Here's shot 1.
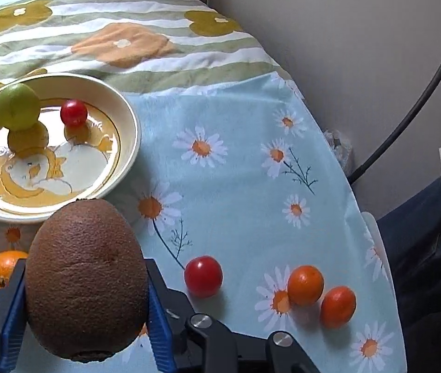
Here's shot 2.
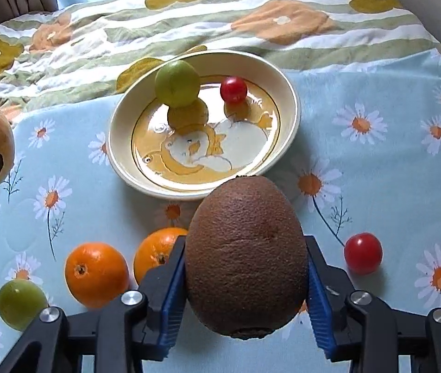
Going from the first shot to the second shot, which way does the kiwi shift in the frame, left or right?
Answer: Right
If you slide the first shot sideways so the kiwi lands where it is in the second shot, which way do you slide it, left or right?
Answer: Right
